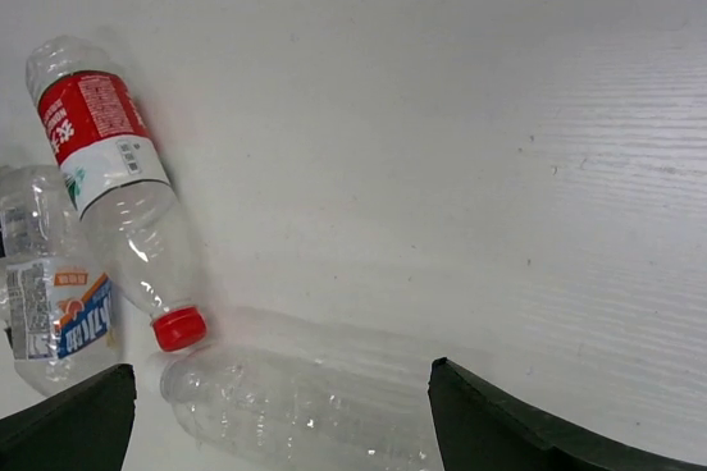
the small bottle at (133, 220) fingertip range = 0.21 m.
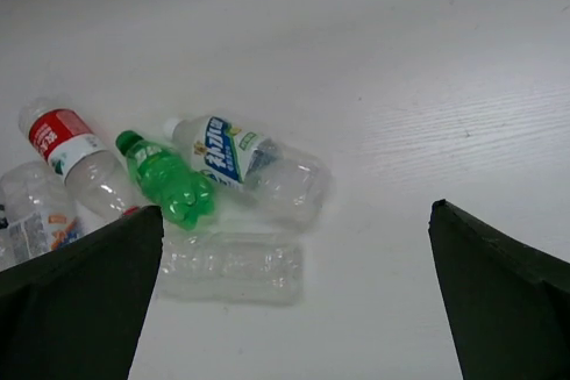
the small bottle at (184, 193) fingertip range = 0.36 m.
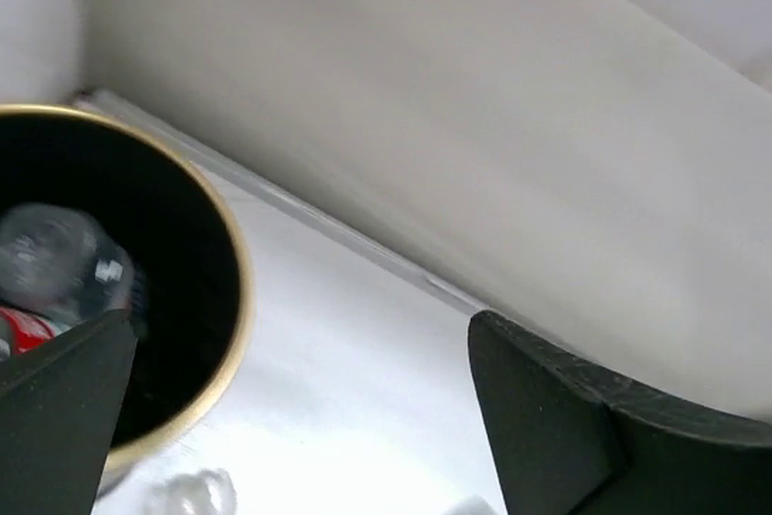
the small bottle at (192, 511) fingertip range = 0.39 m.
